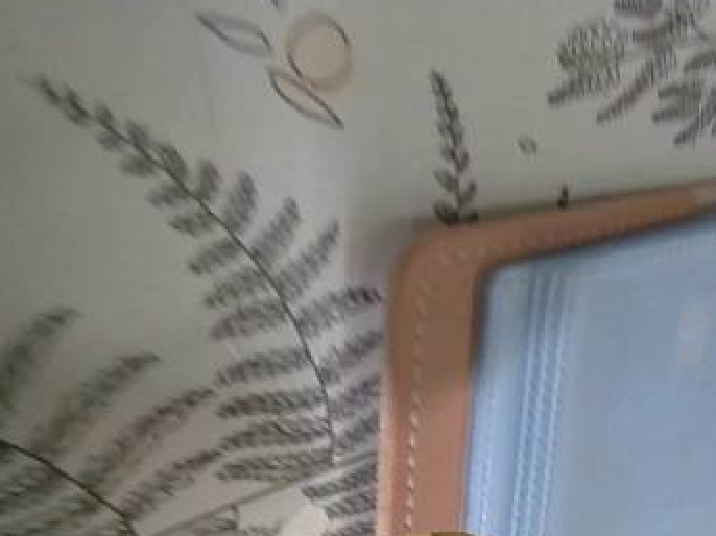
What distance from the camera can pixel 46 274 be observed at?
0.078 m

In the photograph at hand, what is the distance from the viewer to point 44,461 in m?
0.083

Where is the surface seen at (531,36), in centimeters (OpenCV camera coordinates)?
(2.2, -2.9, 10.2)

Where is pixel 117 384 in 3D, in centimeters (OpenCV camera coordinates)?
(-2.4, 1.2, 8.5)

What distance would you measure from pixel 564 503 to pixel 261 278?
55 mm

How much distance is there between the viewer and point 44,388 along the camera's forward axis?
0.265 feet

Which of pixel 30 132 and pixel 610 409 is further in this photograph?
pixel 610 409

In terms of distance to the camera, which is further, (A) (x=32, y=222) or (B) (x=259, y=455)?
(B) (x=259, y=455)

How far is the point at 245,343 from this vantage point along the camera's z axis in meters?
0.092

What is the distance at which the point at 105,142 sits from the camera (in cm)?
7.8

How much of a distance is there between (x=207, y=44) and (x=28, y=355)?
3.4cm

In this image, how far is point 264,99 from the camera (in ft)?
0.279

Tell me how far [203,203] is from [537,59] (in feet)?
0.156

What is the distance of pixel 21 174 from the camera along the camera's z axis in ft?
0.245

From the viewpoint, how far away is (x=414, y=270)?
0.306ft

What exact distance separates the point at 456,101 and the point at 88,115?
4.3 centimetres

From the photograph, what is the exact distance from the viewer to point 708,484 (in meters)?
0.132

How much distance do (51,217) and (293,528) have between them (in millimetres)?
50

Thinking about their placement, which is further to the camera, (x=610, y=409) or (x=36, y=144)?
(x=610, y=409)

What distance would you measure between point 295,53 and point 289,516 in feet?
0.183

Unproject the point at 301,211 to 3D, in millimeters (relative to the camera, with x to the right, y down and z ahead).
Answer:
(-6, -6, 91)
